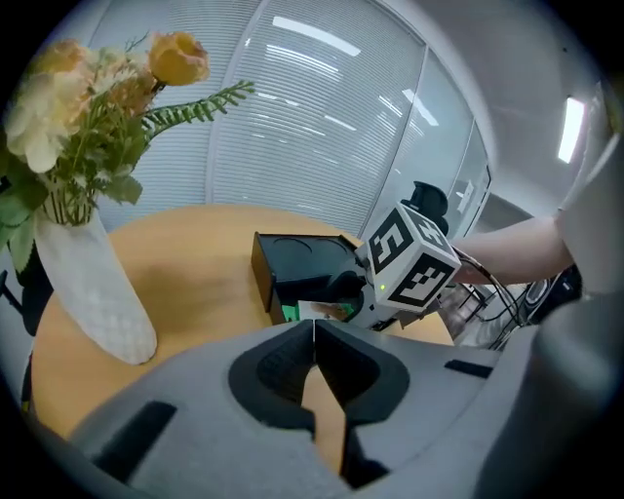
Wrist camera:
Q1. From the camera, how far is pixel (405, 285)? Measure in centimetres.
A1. Around 10.7 centimetres

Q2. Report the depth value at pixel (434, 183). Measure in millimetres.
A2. Around 1100 millimetres

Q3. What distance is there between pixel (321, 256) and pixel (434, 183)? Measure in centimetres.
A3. Around 153.0 centimetres

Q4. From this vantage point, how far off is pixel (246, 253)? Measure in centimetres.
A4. Around 34.7 centimetres

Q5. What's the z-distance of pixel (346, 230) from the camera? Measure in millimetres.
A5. Around 1083 millimetres

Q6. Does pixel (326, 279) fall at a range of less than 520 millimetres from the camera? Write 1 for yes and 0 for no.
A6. 1

